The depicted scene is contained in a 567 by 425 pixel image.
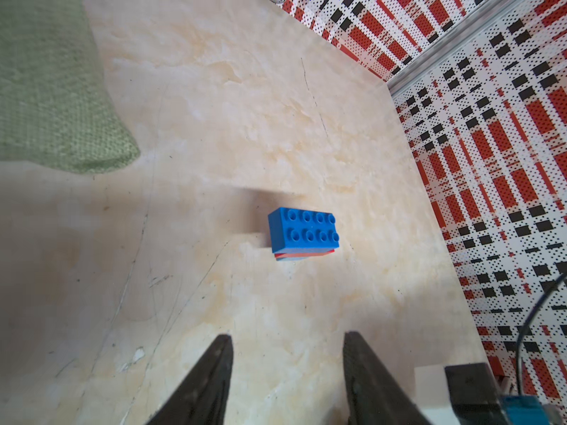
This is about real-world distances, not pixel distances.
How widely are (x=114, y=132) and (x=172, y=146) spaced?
0.391 ft

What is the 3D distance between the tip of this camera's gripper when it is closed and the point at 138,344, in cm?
11.9

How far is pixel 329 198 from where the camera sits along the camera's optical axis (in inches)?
13.11

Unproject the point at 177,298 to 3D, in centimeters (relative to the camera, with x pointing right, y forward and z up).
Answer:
(-7.9, 18.0, -6.0)

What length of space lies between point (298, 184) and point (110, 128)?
222 millimetres

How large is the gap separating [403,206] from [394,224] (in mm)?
68

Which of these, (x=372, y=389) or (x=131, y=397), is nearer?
(x=372, y=389)

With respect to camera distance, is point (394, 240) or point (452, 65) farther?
point (452, 65)

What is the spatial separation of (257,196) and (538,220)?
0.60 metres

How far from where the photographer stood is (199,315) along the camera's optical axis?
0.609ft

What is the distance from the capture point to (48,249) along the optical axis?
0.15 m

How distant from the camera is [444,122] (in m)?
0.62

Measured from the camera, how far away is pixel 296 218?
0.20 m

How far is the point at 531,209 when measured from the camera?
0.49 meters

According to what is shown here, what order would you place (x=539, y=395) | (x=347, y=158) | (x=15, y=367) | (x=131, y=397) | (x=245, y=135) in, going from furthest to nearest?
1. (x=539, y=395)
2. (x=347, y=158)
3. (x=245, y=135)
4. (x=131, y=397)
5. (x=15, y=367)

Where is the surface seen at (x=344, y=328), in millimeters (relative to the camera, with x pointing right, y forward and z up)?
(70, 272, -124)

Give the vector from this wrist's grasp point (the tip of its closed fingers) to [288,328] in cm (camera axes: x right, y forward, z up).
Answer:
(0.4, 13.3, -5.4)

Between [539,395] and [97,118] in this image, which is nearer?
[97,118]

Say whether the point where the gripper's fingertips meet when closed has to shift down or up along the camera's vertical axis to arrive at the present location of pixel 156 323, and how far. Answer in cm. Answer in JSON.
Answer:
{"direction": "down", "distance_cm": 2.2}

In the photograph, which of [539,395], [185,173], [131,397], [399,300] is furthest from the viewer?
[539,395]

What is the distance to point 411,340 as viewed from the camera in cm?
34.4

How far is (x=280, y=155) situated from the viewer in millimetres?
300

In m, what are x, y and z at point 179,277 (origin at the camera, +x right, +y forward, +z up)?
(-0.080, 0.185, -0.047)

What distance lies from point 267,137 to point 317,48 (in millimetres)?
290

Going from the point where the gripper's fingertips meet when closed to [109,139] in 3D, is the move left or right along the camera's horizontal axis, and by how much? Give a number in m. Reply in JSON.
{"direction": "left", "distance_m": 0.075}

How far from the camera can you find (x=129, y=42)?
222 millimetres

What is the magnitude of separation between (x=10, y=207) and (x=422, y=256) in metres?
0.54
